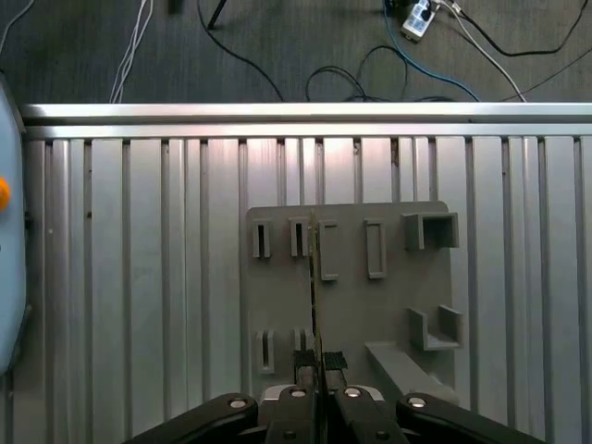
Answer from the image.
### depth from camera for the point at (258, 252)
That's 346 millimeters.

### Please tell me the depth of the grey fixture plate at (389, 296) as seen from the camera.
About 370 millimeters from the camera.

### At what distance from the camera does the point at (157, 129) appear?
The point at (157, 129) sits about 376 millimeters away.

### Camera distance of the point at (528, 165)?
Somewhere near 387 millimeters.

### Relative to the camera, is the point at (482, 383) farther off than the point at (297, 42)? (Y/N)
N

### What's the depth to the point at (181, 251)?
It's about 375 millimeters away.

